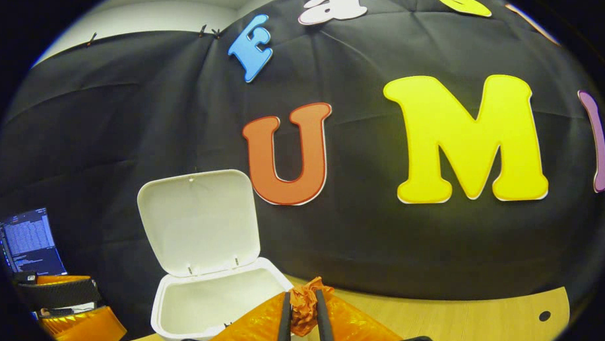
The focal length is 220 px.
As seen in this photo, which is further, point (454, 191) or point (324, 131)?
point (324, 131)

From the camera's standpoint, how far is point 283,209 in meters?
0.62

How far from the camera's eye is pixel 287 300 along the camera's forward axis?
11.7 cm

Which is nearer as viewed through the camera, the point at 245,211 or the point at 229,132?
the point at 245,211

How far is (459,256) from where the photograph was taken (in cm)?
34.2

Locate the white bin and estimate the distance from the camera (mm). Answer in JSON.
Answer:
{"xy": [210, 308], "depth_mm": 292}

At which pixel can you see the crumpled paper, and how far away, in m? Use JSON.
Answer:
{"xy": [304, 303], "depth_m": 0.113}

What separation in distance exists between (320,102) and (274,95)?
0.18 metres

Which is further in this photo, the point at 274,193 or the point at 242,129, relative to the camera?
the point at 242,129

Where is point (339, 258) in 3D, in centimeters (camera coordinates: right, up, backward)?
(10.1, -26.6, -52.0)

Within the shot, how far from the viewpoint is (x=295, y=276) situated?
0.64 meters

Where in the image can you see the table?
(460, 334)

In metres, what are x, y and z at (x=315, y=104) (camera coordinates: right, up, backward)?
(0.035, 0.204, -0.552)

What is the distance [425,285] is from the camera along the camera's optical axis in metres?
0.40

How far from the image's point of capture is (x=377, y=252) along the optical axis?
460 mm

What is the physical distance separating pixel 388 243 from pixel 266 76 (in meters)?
0.69

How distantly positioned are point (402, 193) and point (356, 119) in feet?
0.71

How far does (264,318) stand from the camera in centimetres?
9.0

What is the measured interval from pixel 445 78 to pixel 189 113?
95.9cm

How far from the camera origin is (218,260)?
31.6 centimetres
